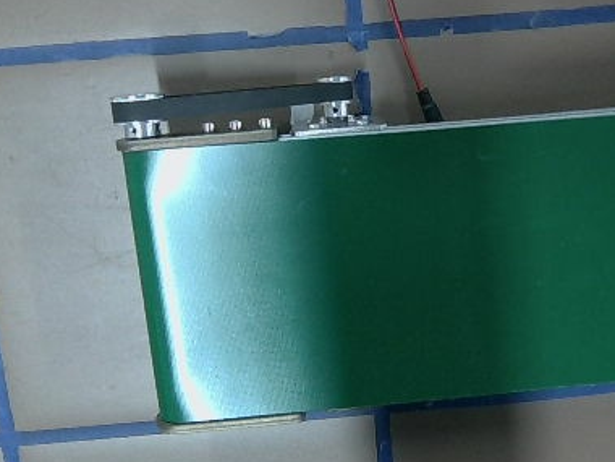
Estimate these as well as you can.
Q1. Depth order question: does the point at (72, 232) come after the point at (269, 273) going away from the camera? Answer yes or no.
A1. Yes.

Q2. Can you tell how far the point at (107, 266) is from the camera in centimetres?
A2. 46.8 centimeters.

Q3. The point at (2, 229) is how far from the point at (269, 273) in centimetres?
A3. 17.8 centimeters.

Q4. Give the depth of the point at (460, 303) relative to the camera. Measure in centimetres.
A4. 39.6 centimeters.

